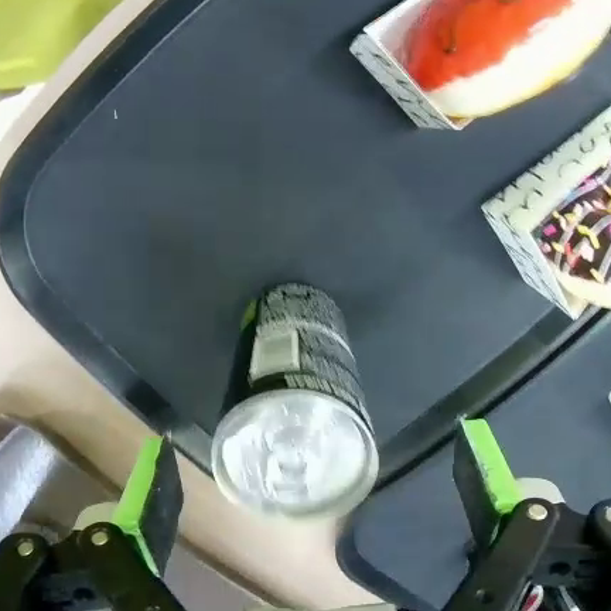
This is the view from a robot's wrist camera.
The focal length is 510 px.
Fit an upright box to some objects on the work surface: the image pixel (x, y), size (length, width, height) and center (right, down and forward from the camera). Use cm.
metal container: [299, 441]; [5.0, 4.4, 11.9]; [-0.4, 2.6, 20.5] cm

